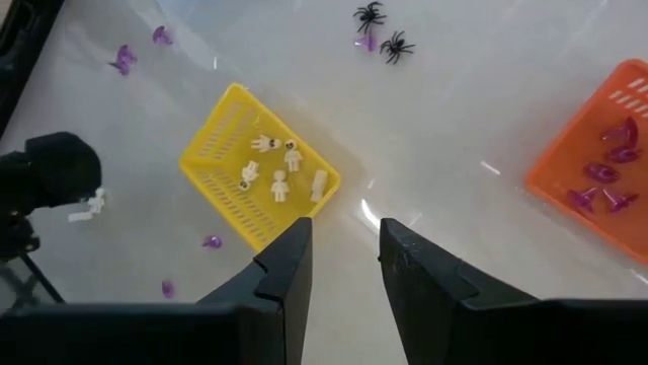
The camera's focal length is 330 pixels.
- From the camera's spot, on which side of the small purple decoration located at (622,201) should I tell someone to look for the tiny purple trinket located at (213,242), left or right? Return JSON.
- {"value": "left"}
- Sweeping your eyes across the image from right to left, which do you reach first, the small purple decoration located at (622,201) or the tiny purple trinket located at (213,242)? Return JSON.
- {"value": "the small purple decoration"}
- If the orange basket located at (618,101) had to be moved to sit on the centre marker, should it go right or left? Return JSON.
- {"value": "left"}
- Which way should the gripper drift, left or right, to steer clear of the orange basket located at (618,101)? Return JSON.
- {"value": "left"}
